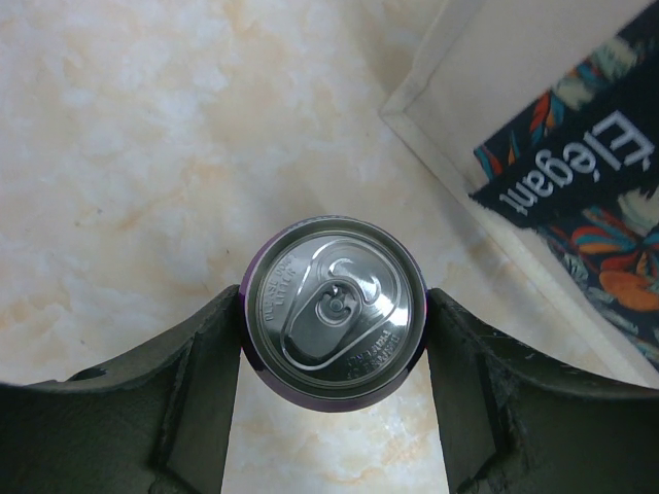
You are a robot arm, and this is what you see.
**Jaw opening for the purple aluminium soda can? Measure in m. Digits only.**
0.056

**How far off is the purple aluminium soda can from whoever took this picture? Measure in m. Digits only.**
0.125

